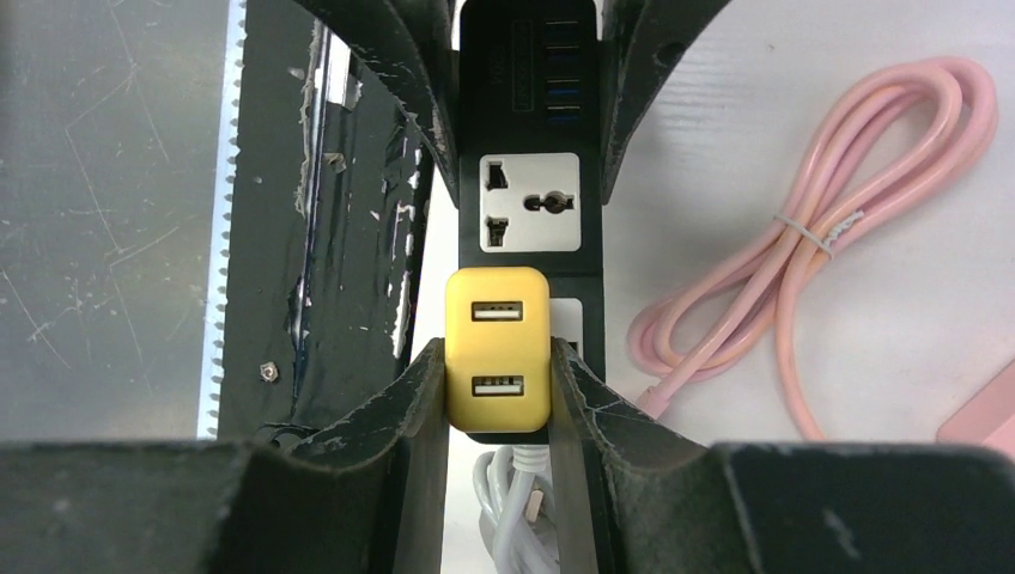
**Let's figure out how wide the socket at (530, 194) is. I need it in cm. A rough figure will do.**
3 cm.

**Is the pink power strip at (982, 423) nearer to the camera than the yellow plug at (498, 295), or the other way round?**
The yellow plug.

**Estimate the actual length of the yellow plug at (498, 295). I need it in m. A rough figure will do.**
0.04 m.

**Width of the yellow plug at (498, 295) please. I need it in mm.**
25 mm.

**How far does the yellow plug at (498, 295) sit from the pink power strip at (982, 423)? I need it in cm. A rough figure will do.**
21 cm.

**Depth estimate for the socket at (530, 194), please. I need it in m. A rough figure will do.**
0.17 m.

